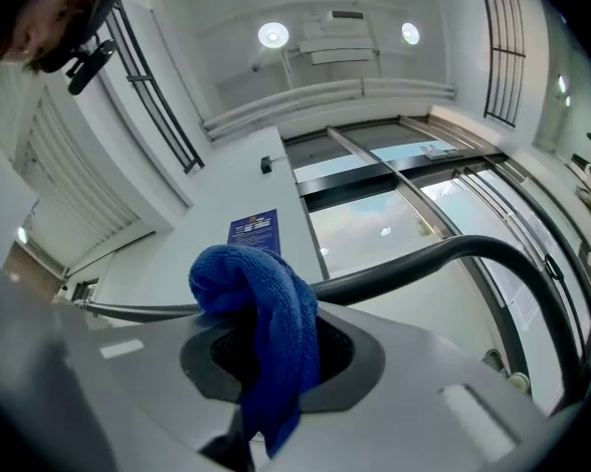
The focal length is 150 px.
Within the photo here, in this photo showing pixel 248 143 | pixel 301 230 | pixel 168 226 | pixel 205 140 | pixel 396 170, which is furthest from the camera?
pixel 205 140

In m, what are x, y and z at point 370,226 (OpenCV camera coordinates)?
(0.560, -0.067, 1.073)

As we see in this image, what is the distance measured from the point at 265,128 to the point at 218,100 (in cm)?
124.1

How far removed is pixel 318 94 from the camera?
2.17 m

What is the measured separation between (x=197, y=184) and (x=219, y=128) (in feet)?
5.41

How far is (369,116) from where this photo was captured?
2375 millimetres

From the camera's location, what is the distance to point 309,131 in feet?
8.18

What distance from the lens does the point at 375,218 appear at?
1.11 m

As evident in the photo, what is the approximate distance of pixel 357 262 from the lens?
3.017 ft

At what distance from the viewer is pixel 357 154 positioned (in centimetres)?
170.9

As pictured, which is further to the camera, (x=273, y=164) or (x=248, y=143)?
(x=248, y=143)

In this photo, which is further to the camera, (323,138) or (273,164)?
(323,138)

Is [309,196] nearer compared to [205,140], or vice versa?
[309,196]

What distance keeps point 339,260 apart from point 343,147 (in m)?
1.96

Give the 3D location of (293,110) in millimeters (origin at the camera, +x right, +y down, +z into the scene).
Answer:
(-10, -2337, 2326)

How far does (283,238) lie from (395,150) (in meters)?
2.20

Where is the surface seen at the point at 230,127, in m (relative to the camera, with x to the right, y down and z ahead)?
(-1.187, -2.005, 2.268)

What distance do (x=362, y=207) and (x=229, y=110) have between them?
284.7cm

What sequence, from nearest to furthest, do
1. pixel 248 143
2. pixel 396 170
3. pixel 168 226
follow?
1. pixel 168 226
2. pixel 396 170
3. pixel 248 143

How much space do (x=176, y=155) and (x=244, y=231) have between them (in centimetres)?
159.3

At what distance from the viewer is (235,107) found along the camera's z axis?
2.31 metres

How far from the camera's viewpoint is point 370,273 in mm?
116

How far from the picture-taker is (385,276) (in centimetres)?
11.0
